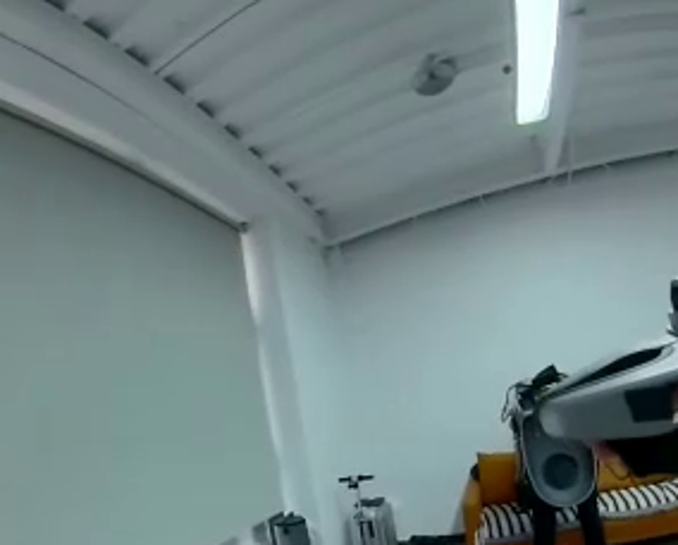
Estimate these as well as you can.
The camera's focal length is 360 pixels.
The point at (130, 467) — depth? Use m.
The estimated depth of the point at (130, 467) from the camera is 1.0 m.
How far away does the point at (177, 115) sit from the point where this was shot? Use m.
By my estimate, the point at (177, 115) is 1.6 m from the camera.
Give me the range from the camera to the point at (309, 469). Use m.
The distance from the camera to the point at (309, 469) is 1.7 m.
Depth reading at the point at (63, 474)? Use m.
The range from the camera to the point at (63, 474) is 0.8 m.
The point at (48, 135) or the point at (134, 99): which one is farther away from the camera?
In terms of distance to the camera, between the point at (48, 135) and the point at (134, 99) the larger belongs to the point at (134, 99).
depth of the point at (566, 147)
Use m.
The camera is separated from the point at (566, 147) by 2.5 m.
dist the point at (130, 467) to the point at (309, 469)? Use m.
The vector from the point at (130, 467) to the point at (309, 469) has a length of 1.0 m.
